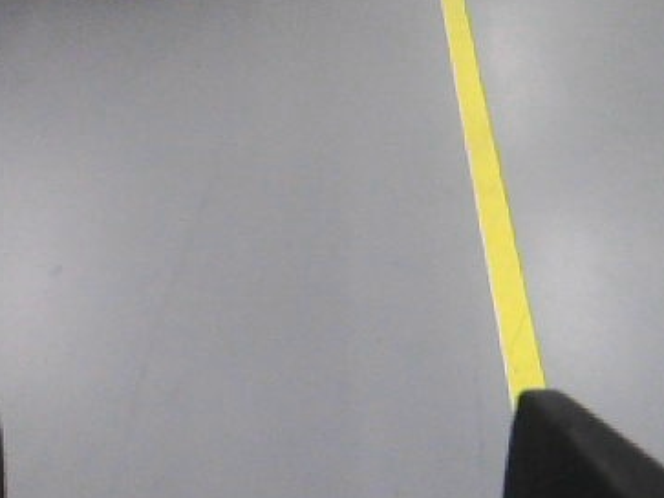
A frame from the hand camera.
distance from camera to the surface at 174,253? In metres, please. I'd estimate 1.54 metres.
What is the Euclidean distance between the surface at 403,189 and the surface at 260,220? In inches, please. Just about 11 inches.
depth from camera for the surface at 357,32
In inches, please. Somewhere near 81 inches.
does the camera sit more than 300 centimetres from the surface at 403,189 no
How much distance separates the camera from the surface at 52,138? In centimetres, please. 177 centimetres.
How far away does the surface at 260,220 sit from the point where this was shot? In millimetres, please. The camera is 1603 millimetres from the surface at 260,220.
